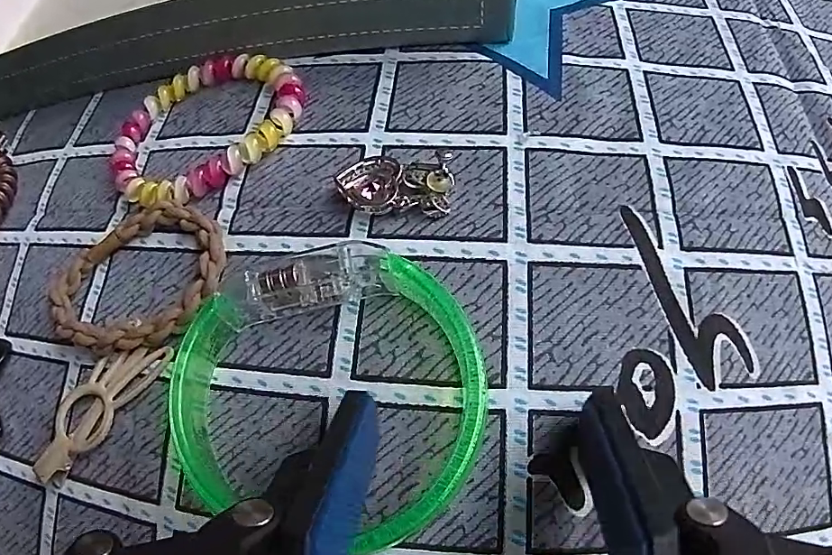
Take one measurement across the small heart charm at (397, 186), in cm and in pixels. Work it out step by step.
Real size ≈ 3.4 cm
Edge pixels: (336, 189), (454, 185)
Size in the image = √((454 - 336)² + (189 - 185)²) = 118 px
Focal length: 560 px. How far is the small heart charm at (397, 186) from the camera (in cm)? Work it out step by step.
Depth = focal length × real size / size in the image = 560 × 3.4 / 118 = 16.1 cm
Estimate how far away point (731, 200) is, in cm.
15.5
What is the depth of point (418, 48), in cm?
18.7
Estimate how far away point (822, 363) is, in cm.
13.1
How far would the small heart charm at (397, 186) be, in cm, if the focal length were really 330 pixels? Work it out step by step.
Depth = focal length × real size / size in the image = 330 × 3.4 / 118 = 9.5 cm
